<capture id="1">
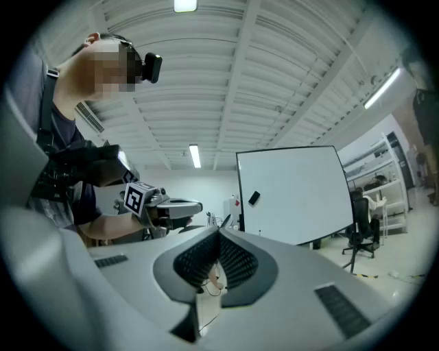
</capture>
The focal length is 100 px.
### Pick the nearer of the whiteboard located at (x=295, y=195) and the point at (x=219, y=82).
the whiteboard located at (x=295, y=195)

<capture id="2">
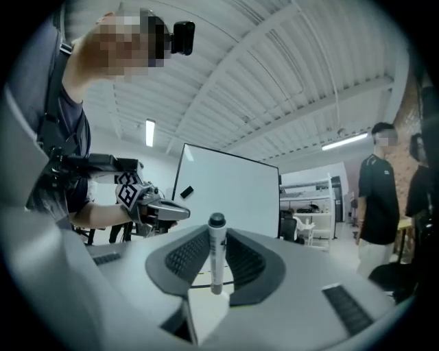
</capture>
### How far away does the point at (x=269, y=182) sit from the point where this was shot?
113 cm

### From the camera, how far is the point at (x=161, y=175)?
356 cm

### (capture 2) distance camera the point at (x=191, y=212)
78 cm

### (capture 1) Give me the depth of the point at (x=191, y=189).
387 cm

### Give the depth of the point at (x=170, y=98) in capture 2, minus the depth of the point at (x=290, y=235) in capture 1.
95 cm

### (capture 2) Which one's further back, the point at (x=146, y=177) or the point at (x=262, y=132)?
the point at (x=146, y=177)

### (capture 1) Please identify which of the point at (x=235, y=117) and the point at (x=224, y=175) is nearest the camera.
the point at (x=235, y=117)

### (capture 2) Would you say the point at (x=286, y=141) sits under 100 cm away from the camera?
no

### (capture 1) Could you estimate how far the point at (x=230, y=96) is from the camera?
148 cm

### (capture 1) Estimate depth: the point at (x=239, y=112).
189 cm

